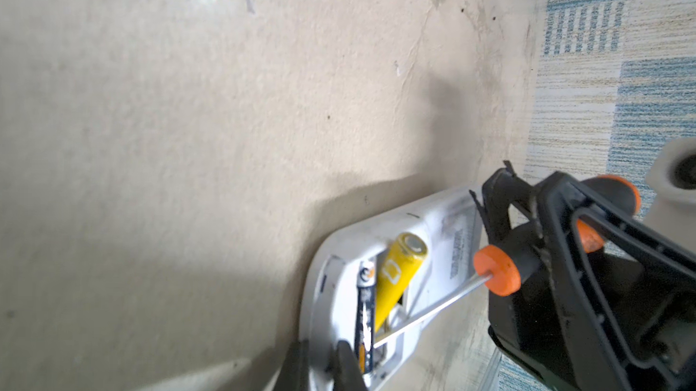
[request] Going to the screwdriver located at (x=499, y=270) after the black battery located at (x=365, y=315), would the gripper head left or right?
[A] right [B] left
[reply] [A]
[request] Suppose the frame gets spun around a half turn. Would the screwdriver located at (x=499, y=270) then be to the right or left of the black battery located at (x=365, y=315)?
[A] left [B] right
[reply] [A]
